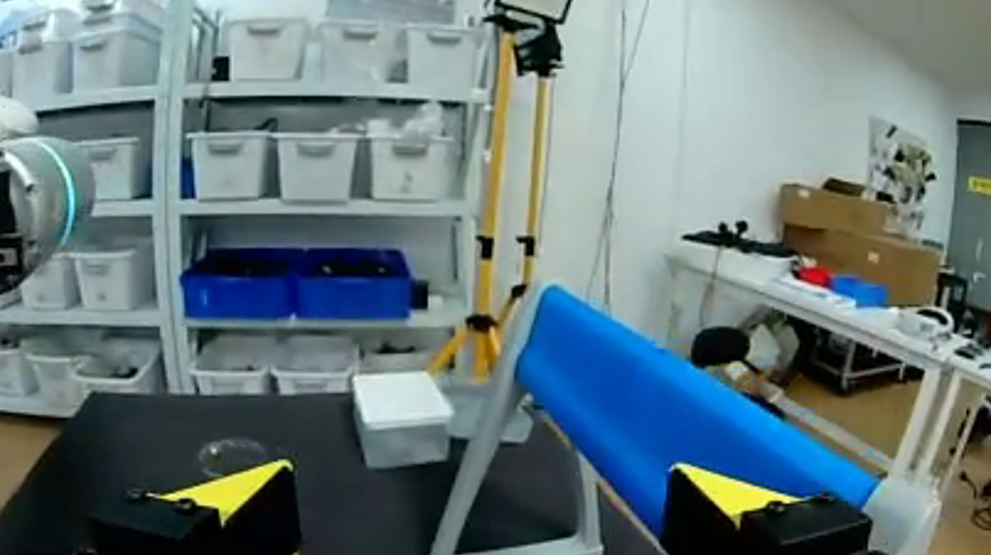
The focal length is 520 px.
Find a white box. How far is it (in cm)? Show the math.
Location: (402, 408)
Endpoints: (355, 422), (451, 417)
Size in pixels = sqrt((451 - 355)^2 + (422 - 417)^2) = 96 px
Actual size ≈ 11.0 cm
Distance = focal length * actual size / size in pixels = 520 * 11.0 / 96 = 59.6 cm
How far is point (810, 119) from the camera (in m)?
2.94
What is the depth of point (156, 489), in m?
0.46
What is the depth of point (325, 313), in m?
1.77
